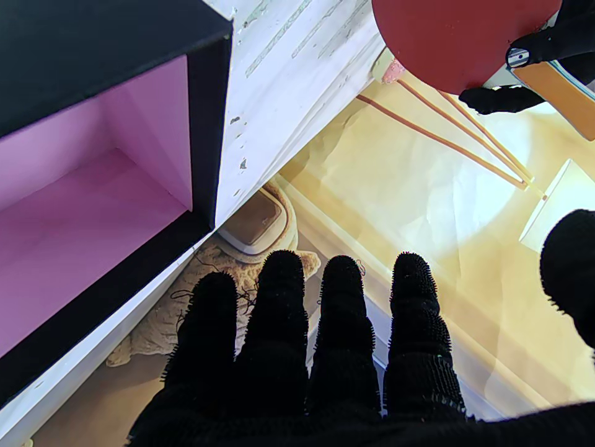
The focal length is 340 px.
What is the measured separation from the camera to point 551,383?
49.9cm

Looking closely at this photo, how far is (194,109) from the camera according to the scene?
127 millimetres

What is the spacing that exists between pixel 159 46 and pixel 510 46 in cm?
30.1

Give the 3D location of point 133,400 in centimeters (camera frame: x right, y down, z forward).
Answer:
(-22.5, 24.6, 49.5)

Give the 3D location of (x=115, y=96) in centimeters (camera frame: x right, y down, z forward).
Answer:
(-8.0, -5.7, 16.0)

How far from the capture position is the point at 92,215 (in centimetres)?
18.6

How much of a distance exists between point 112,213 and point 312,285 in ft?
1.249

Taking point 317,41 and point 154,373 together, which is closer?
point 317,41

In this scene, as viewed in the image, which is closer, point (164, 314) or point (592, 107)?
point (592, 107)

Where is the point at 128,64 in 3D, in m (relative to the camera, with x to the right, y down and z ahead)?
(-0.037, -0.035, 0.078)

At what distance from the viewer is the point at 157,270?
0.181 m

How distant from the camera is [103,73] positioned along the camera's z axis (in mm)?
76

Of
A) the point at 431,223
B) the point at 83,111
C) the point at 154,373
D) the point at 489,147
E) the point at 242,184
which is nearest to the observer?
the point at 83,111

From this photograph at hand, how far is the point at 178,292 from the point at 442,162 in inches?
19.87

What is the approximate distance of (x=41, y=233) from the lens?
17.7 centimetres

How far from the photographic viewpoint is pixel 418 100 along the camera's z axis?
25.63 inches

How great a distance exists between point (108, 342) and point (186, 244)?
1.289 ft

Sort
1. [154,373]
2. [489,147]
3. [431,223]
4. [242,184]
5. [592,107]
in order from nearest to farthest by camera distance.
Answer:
[592,107] → [242,184] → [154,373] → [431,223] → [489,147]

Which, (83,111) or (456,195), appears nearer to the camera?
(83,111)

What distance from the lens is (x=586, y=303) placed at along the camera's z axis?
2.39 inches

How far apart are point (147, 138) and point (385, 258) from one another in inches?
17.67

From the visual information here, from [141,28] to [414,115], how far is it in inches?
25.12

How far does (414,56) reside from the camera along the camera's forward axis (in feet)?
1.085
